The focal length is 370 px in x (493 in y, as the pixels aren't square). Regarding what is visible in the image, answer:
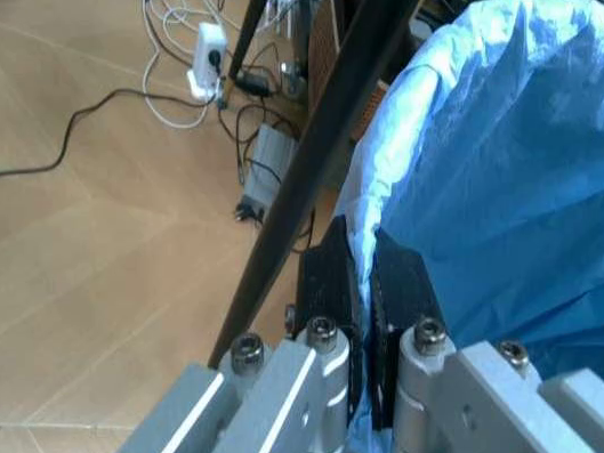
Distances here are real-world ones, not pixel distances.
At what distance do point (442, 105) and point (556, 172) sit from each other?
9.3 cm

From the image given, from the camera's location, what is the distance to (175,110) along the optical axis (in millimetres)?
1142

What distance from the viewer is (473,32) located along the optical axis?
142 mm

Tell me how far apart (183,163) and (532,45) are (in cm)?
100.0

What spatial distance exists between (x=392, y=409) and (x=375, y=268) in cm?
2.9

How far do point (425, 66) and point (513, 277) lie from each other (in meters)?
0.155

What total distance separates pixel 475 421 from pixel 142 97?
1197mm

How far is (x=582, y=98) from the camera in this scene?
16.8 centimetres

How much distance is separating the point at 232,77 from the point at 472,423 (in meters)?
1.182

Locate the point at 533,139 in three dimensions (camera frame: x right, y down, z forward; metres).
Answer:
(0.121, -0.034, 0.185)

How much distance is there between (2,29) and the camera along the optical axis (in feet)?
3.418

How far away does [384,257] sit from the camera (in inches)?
4.29

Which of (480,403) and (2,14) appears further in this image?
(2,14)

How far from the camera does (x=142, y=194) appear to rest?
95.8 centimetres

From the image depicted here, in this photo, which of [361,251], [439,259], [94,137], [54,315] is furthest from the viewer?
[94,137]

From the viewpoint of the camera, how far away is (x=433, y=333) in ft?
0.265

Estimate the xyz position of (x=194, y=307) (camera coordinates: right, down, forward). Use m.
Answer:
(-0.244, 0.140, 0.863)

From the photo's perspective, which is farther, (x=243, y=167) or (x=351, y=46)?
(x=243, y=167)

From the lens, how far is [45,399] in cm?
67.7

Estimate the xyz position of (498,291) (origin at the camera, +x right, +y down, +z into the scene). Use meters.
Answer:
(0.131, 0.032, 0.237)

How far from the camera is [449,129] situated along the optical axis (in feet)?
0.566

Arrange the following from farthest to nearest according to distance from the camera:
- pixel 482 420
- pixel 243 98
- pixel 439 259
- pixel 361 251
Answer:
pixel 243 98 > pixel 439 259 > pixel 361 251 > pixel 482 420

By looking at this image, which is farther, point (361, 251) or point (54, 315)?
point (54, 315)
